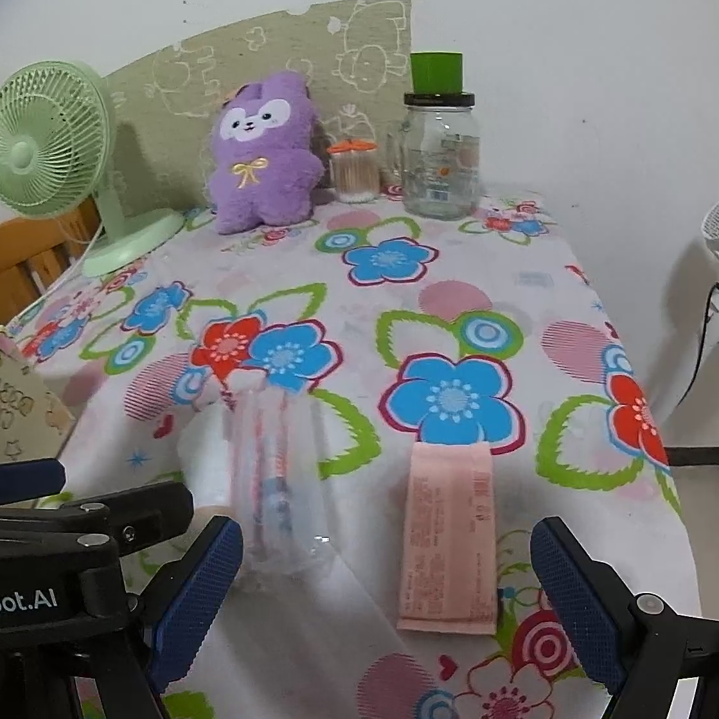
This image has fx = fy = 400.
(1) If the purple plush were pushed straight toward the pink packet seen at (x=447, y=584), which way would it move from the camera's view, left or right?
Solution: Right
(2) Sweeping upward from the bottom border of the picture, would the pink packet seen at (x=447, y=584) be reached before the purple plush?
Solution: Yes
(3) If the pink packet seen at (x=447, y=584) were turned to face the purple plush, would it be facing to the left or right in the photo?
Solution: Left
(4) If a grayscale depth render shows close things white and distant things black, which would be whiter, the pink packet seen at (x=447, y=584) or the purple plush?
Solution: The pink packet
